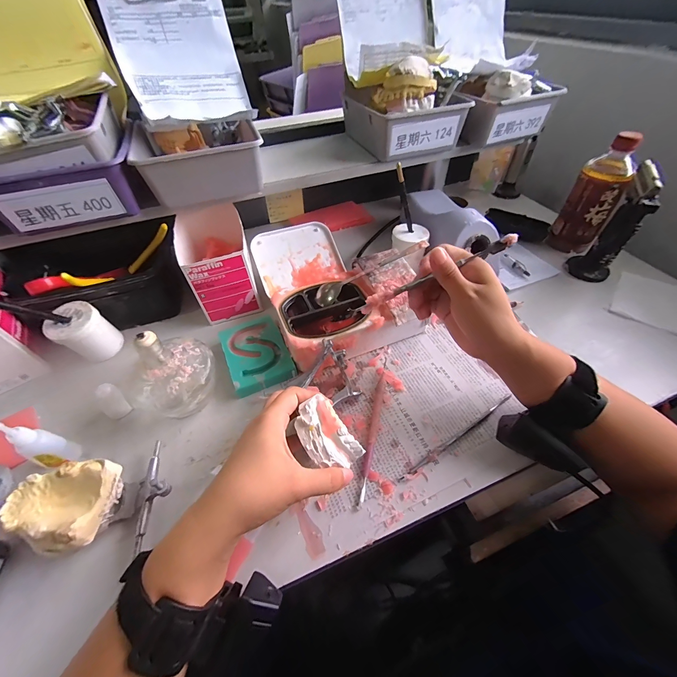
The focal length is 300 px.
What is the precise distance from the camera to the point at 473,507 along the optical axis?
0.442m

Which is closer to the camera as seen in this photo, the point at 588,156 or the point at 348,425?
the point at 348,425

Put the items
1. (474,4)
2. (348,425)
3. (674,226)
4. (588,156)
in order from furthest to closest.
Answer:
(588,156), (674,226), (474,4), (348,425)

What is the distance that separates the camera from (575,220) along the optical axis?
50.0cm

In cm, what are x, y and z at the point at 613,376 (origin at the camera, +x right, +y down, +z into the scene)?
(44.1, 6.1, 48.3)

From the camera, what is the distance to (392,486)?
11.64 inches

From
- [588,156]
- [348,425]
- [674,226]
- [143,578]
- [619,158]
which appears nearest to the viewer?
[143,578]

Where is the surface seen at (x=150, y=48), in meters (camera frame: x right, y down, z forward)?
(-0.250, -0.386, 0.402)

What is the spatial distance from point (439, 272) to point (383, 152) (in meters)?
0.292

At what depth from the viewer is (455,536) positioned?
0.414 metres

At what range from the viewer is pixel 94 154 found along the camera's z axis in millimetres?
332

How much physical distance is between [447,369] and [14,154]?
529 millimetres

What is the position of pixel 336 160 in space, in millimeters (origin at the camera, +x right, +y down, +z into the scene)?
(-4, -294, 498)

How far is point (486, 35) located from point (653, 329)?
0.576 m

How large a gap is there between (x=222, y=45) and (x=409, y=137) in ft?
0.960

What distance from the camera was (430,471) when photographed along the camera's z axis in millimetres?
303

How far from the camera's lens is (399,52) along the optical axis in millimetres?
448

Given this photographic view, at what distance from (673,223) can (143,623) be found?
3.096ft

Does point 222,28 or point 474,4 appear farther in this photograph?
point 474,4

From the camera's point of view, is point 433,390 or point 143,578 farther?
point 433,390

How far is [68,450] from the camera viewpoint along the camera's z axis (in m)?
0.314

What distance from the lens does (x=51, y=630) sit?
250mm
